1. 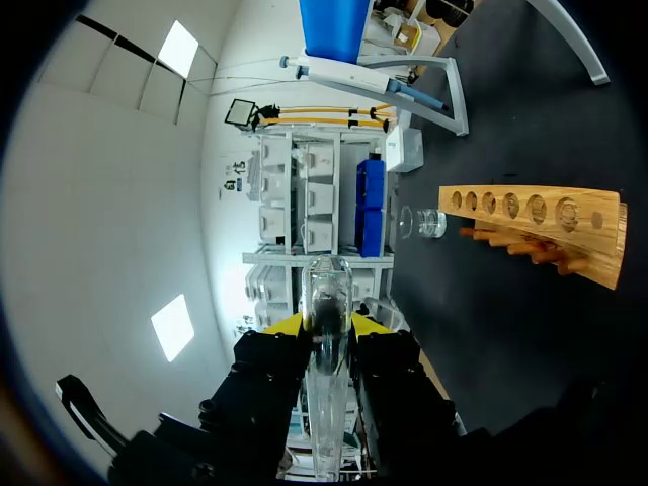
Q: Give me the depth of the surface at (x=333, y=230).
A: About 6.0 ft.
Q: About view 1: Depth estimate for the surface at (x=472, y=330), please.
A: About 0.9 ft.
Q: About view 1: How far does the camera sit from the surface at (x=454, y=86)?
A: About 0.9 ft.
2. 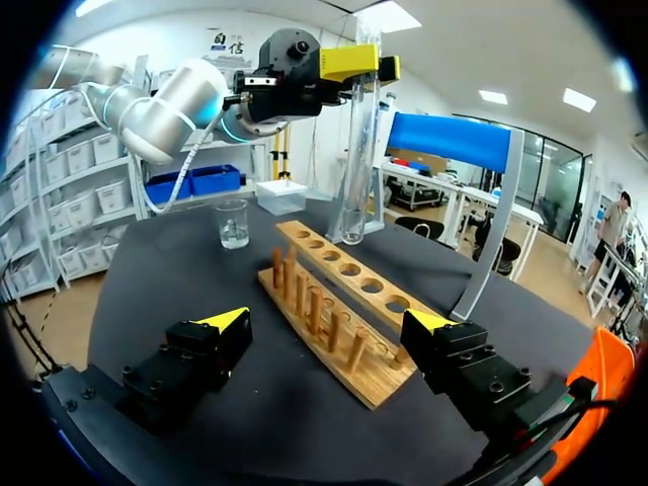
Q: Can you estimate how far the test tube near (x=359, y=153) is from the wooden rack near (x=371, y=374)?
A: About 0.6 ft.
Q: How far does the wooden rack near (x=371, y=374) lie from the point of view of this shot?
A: About 0.6 ft.
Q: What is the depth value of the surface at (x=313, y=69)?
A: About 0.4 ft.
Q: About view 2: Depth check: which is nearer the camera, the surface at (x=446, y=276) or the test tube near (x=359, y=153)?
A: The test tube near (x=359, y=153).
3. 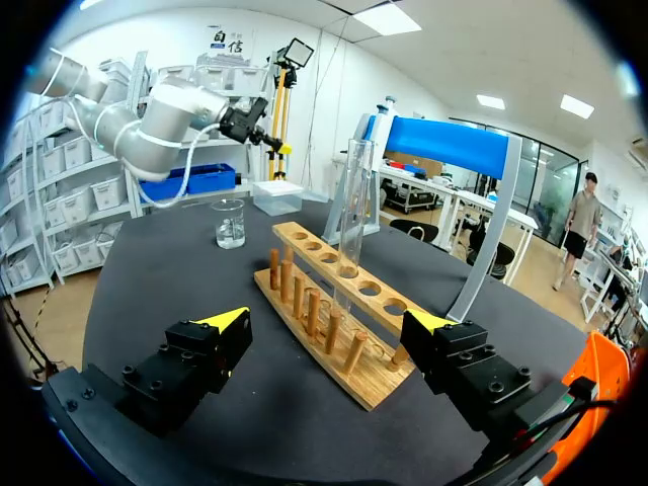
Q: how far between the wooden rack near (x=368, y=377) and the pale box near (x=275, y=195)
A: About 1.5 ft.
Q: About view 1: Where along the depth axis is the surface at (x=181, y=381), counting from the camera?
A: About 5.4 ft.
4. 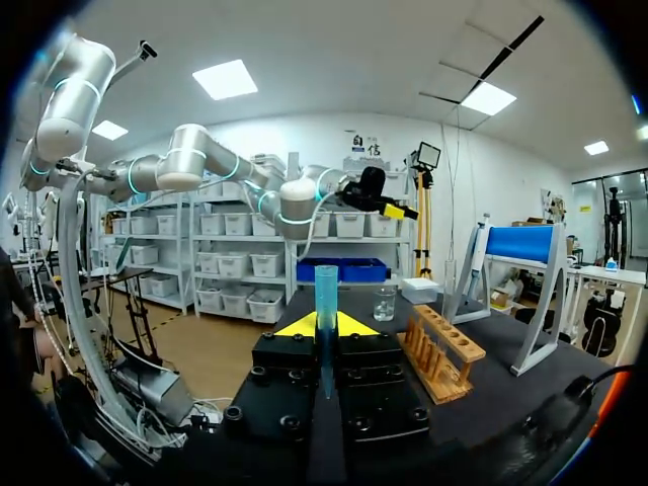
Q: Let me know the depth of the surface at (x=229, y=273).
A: About 6.4 ft.
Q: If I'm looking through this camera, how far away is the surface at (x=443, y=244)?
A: About 8.2 ft.
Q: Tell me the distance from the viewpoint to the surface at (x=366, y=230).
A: About 6.8 ft.
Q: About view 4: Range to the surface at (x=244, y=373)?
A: About 4.0 ft.
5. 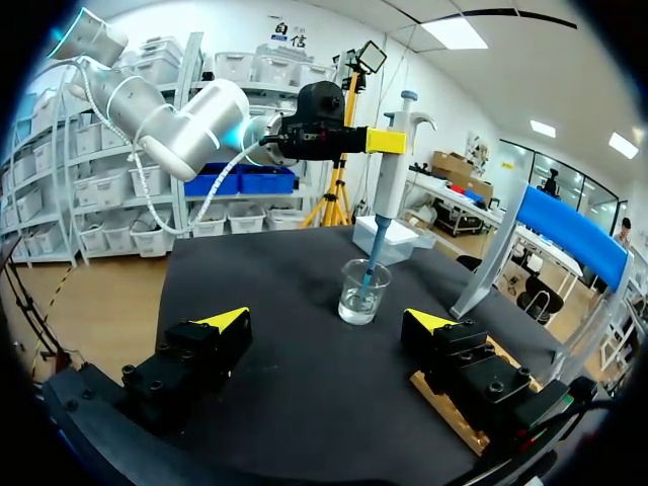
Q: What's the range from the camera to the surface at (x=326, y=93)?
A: About 0.8 ft.
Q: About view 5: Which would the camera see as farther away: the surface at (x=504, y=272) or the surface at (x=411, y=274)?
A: The surface at (x=504, y=272).
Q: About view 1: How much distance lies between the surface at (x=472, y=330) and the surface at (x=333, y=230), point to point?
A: About 5.2 ft.
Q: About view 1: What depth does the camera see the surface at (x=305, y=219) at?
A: About 5.9 ft.
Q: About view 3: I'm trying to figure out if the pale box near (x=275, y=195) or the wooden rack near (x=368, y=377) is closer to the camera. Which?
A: The wooden rack.
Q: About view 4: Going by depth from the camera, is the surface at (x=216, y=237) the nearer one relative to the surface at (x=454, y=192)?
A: Yep.
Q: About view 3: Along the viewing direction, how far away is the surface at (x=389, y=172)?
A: About 6.2 ft.
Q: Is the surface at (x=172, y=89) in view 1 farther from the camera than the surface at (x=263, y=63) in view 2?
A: Yep.
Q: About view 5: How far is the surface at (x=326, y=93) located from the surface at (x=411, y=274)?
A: About 1.3 ft.
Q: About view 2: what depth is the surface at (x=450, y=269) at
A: About 1.2 ft.
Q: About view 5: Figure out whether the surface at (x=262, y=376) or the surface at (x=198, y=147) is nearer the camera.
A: The surface at (x=262, y=376).
